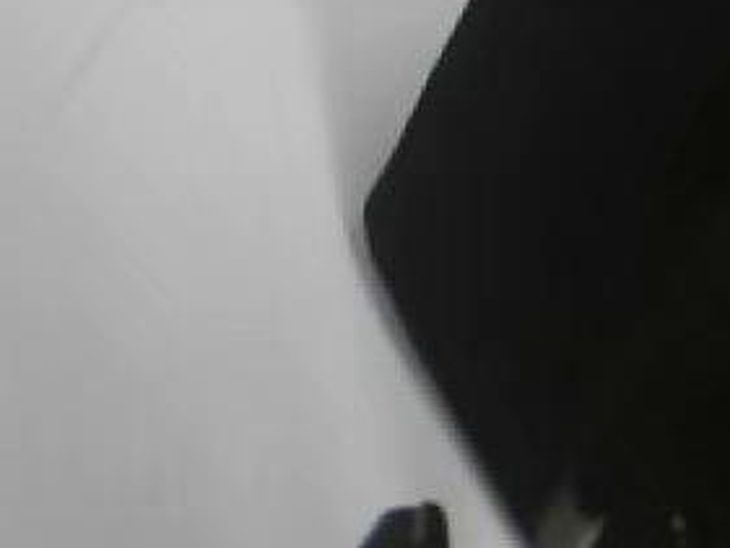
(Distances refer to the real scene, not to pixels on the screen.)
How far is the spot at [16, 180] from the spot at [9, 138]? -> It's about 1.2 centimeters.
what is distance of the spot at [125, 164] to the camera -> Maybe 32.1 centimeters.
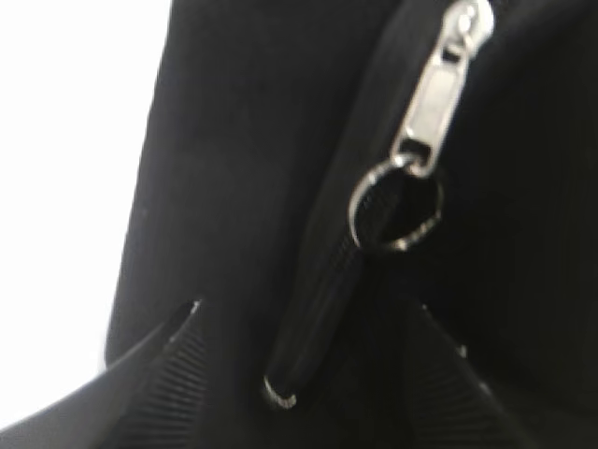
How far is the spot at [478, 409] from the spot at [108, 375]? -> It's about 6.3 centimeters.
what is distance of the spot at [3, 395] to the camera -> Maybe 17.9 centimeters.
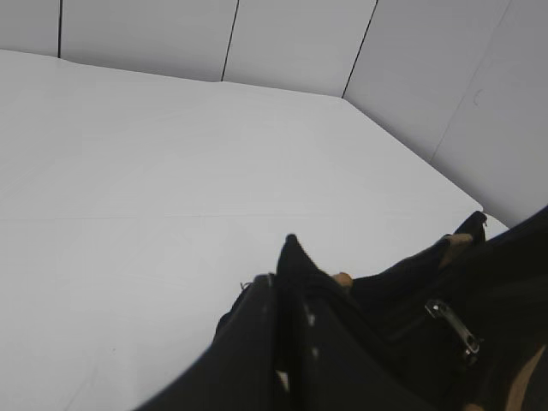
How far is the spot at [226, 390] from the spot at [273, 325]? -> It's about 2.6 centimeters.
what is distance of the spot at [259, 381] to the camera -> Maybe 6.8 centimeters.
